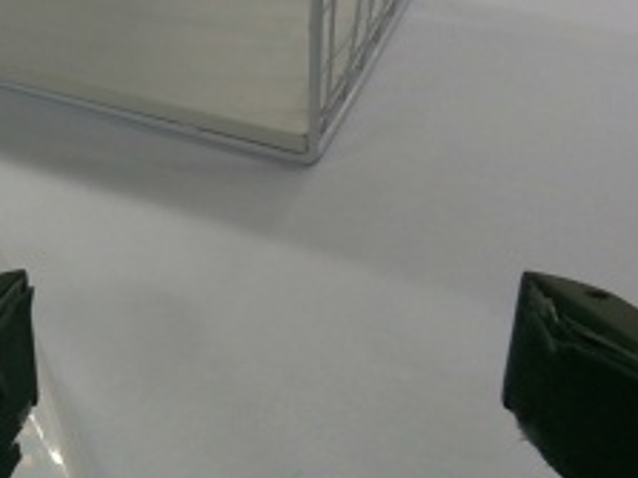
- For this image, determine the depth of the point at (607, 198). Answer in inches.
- About 10.0 inches from the camera.
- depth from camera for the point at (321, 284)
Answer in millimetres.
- Maybe 225 millimetres.
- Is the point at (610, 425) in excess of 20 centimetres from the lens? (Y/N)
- N
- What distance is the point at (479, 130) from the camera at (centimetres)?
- The point at (479, 130) sits about 28.0 centimetres away.
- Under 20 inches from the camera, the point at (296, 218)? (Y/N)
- Y
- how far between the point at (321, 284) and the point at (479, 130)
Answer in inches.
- It comes to 4.2 inches.
